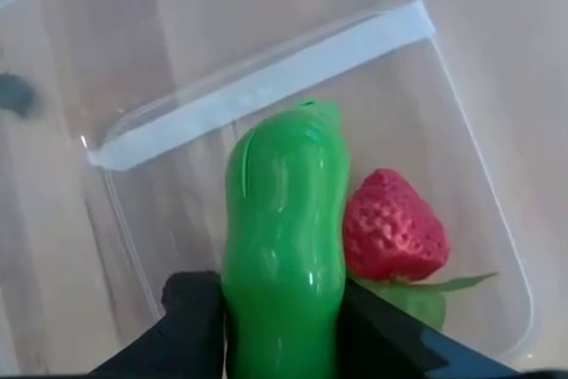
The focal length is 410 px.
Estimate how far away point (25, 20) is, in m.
0.152
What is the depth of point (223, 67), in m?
0.140
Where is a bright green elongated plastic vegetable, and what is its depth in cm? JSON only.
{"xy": [284, 279], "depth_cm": 8.7}
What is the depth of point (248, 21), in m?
0.138
